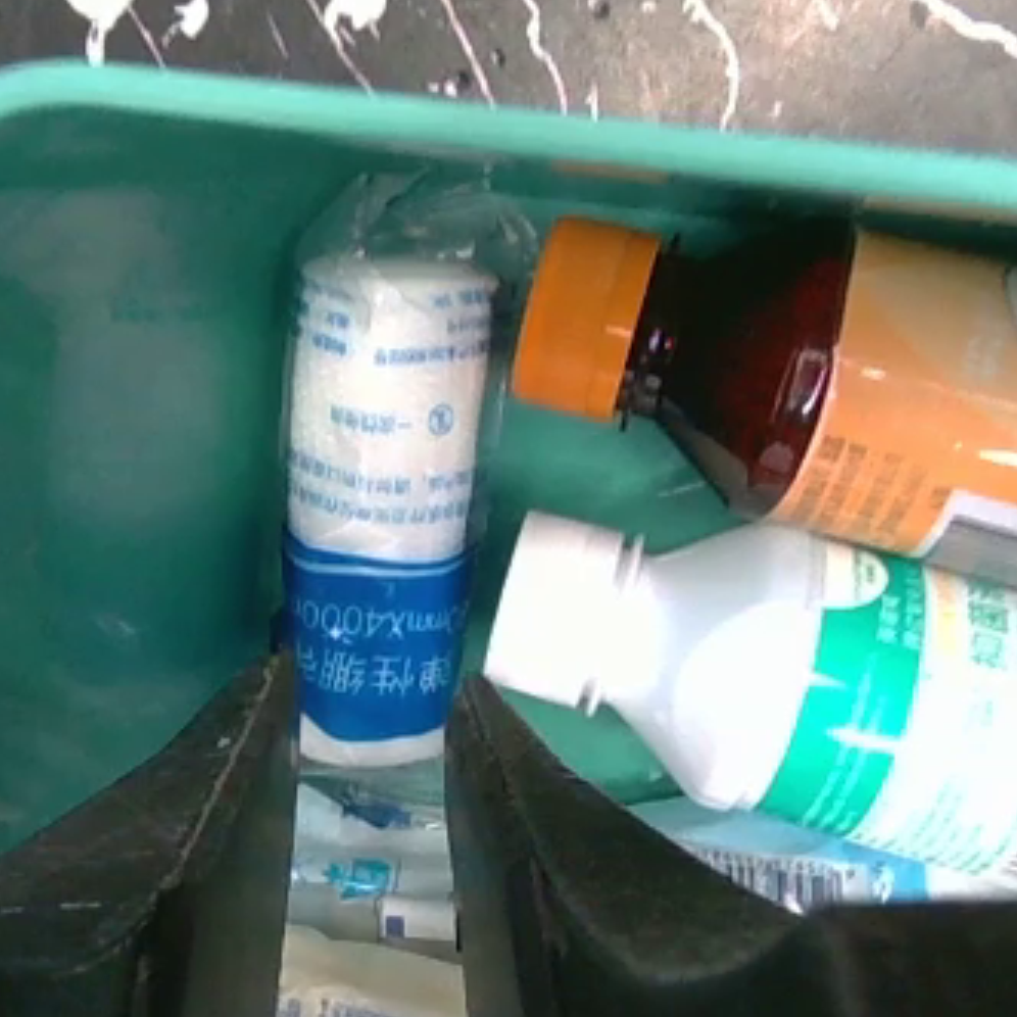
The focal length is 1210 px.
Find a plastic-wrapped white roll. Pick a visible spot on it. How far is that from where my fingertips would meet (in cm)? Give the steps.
Where the fingertips would meet: pixel (367, 694), depth ~ 14.9 cm
Plastic-wrapped white roll: pixel (393, 332), depth ~ 17.3 cm
Ahead = object depth - fingertip depth = 17.3 - 14.9 = 2.4 cm
Right of the fingertips ~ 0.3 cm
Down from the fingertips ~ -4.9 cm
Total distance = sqrt(ahead**2 + right**2 + down**2) = sqrt(2.4**2 + 0.3**2 + (-4.9)**2) = 5.5 cm
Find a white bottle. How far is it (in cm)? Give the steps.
Location: (1012, 739)
Opposite edges: (824, 830), (895, 557)
Span in pixels = sqrt((895 - 824)**2 + (830 - 557)**2) = 282 px
Physical span ~ 4.1 cm
Depth = focal length * physical span / span in pixels = 1210 * 4.1 / 282 = 17.6 cm
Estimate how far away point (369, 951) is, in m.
0.193
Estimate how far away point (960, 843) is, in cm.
16.8
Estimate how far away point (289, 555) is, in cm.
19.4
